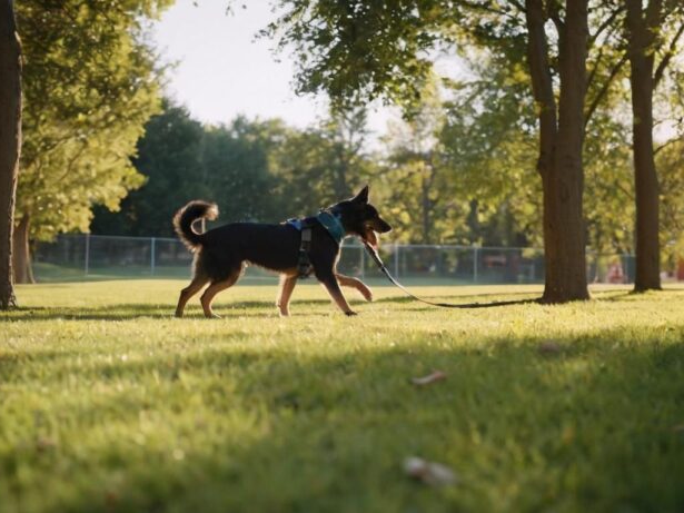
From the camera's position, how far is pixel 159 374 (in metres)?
3.73

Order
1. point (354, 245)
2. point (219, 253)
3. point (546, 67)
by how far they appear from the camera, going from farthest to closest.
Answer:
point (354, 245) > point (546, 67) > point (219, 253)

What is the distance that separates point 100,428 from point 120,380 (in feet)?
3.40

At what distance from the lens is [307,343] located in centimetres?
507

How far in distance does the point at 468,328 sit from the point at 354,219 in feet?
10.9

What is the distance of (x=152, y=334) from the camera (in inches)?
235

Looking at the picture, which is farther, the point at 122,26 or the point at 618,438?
the point at 122,26

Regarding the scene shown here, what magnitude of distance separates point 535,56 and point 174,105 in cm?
5168

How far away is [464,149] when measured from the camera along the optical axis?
29.5 meters

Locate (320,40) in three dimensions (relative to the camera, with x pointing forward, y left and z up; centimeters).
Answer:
(1311, 41, 414)

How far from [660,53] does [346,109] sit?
33.6ft

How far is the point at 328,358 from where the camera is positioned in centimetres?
431

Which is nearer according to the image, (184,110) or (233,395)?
(233,395)

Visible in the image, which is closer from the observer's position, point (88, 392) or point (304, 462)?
point (304, 462)

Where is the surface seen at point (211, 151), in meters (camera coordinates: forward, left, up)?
(70.57, 13.56, 10.89)

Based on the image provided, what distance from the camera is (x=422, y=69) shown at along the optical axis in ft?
47.5

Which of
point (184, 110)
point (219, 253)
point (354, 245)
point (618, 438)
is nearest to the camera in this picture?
point (618, 438)

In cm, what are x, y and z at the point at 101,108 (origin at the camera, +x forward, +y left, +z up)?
(2609, 932, 574)

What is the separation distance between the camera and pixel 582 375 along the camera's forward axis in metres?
3.96

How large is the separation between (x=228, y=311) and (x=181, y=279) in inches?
1025

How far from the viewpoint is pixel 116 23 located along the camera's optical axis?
14.1 metres

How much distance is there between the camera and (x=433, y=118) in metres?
57.0

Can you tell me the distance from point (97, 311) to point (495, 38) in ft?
35.4
